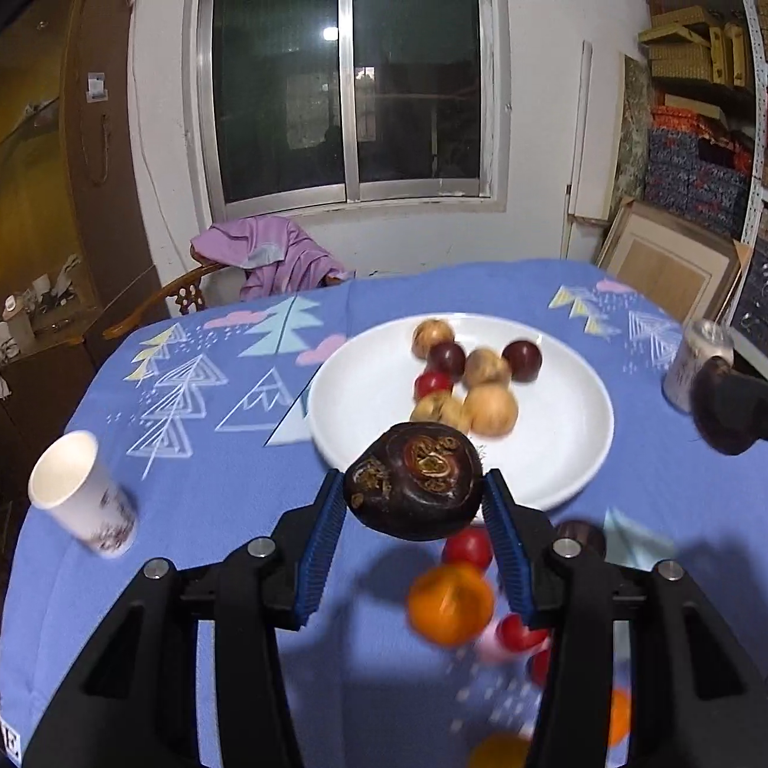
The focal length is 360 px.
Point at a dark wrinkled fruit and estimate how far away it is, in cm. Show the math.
Position in the image: (416, 484)
Endpoints: (344, 481), (482, 481)
Size in the image = 482 - 344 = 138 px
Physical size: about 4.4 cm
Depth = focal length * physical size / size in the image = 360 * 4.4 / 138 = 11.5 cm
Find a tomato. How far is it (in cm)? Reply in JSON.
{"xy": [514, 635], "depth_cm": 15.8}
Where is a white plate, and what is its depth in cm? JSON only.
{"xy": [557, 443], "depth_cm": 28.3}
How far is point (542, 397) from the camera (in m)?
0.330
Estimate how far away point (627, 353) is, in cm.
40.0
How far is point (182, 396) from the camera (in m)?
0.346
